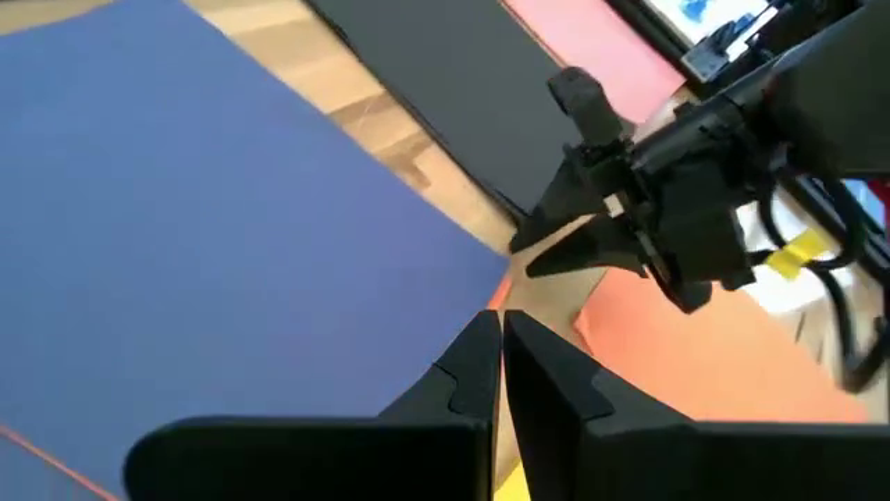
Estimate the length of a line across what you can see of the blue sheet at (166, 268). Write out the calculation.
Physical size ≈ 23.9 cm
Edge pixels: (31, 439), (300, 99)
Apparent size = √((300 - 31)² + (439 - 99)²) = 434 px
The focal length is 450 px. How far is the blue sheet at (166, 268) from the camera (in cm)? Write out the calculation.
Distance = focal length · physical size / apparent size = 450 · 23.9 / 434 = 24.8 cm
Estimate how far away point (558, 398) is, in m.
0.064
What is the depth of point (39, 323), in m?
0.196
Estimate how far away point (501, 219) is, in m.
0.359
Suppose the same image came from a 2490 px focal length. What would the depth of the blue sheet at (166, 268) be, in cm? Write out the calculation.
Distance = focal length · physical size / apparent size = 2490 · 23.9 / 434 = 137.1 cm
